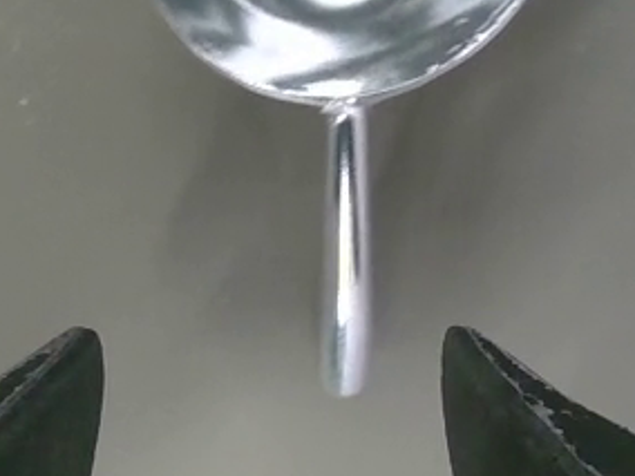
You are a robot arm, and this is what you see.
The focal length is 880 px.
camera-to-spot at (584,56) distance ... 16.2 cm.
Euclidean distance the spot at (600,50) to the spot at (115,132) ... 9.1 cm.
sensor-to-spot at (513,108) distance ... 16.5 cm.
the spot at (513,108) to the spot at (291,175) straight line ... 4.4 cm.
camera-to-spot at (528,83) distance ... 16.3 cm.
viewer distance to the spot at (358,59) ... 14.7 cm.
